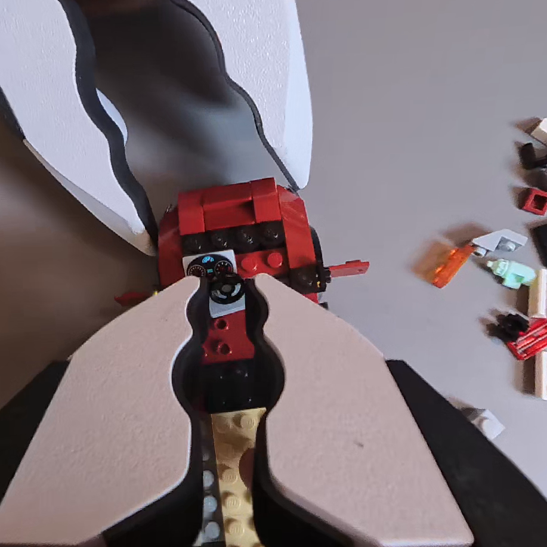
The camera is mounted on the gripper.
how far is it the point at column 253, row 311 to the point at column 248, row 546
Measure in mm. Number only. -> 80
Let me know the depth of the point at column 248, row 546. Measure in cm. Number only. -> 14.5
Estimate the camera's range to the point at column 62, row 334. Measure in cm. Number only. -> 18.2
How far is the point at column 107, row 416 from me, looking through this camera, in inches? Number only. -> 3.1
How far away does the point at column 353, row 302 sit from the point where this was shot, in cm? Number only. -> 18.3
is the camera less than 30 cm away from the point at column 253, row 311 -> yes
